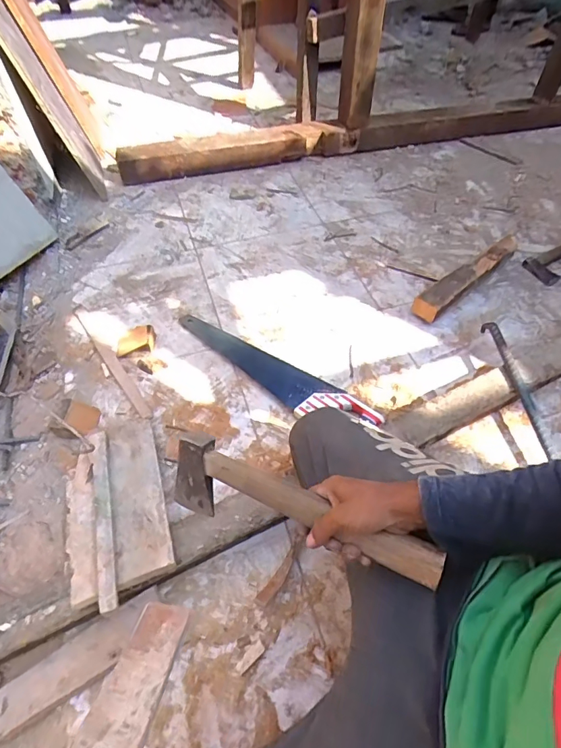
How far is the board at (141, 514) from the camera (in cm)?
81.6
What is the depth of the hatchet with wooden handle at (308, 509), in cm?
53.5
